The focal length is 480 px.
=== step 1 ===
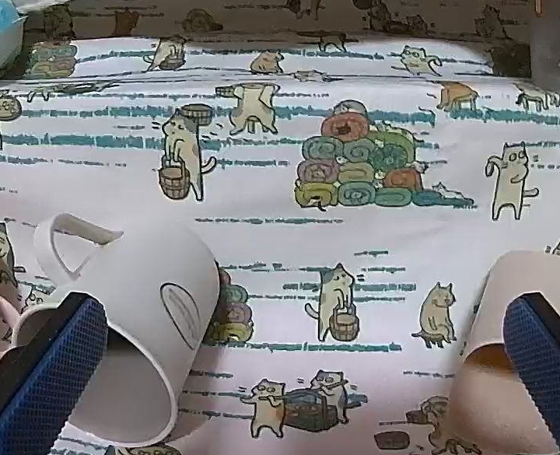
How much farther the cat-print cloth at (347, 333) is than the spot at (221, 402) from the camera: 5.0 cm.
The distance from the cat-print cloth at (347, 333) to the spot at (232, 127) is 14.6 cm.
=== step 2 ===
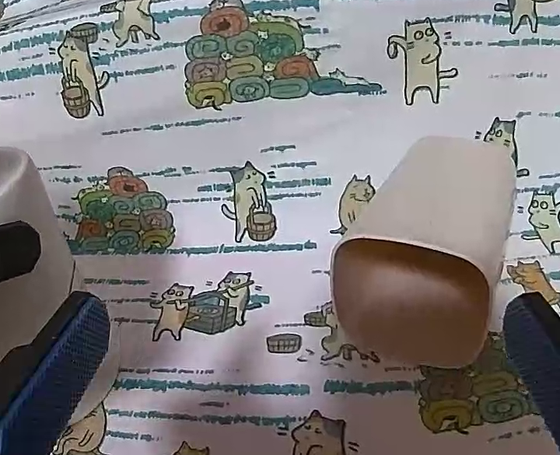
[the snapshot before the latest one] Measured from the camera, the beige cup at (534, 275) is 23.3 cm away.
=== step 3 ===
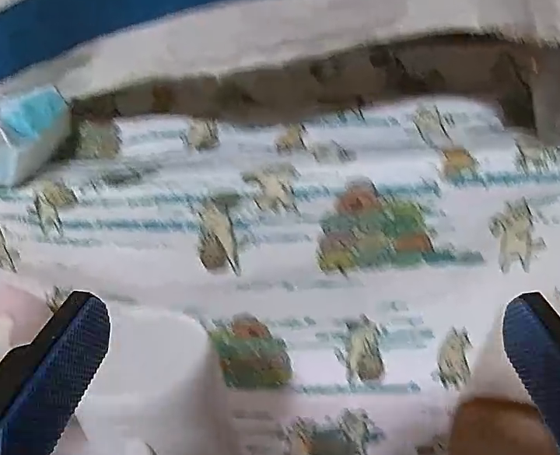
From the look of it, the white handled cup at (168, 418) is 18.6 cm from the camera.
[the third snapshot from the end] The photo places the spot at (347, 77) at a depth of 28.3 cm.
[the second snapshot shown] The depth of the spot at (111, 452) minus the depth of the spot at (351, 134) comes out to -9.3 cm.
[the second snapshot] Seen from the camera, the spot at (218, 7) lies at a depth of 23.3 cm.
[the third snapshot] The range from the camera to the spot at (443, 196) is 28.9 cm.
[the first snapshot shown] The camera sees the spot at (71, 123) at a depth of 25.9 cm.
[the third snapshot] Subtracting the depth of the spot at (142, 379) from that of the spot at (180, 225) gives 12.5 cm.
